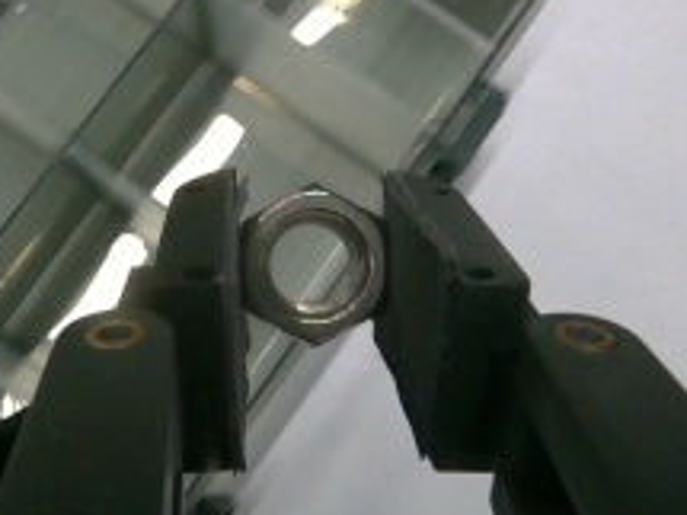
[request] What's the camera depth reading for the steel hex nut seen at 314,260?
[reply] Approximately 0.188m.
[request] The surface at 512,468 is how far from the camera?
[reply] Approximately 0.084m.
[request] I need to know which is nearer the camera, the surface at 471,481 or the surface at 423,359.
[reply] The surface at 423,359.
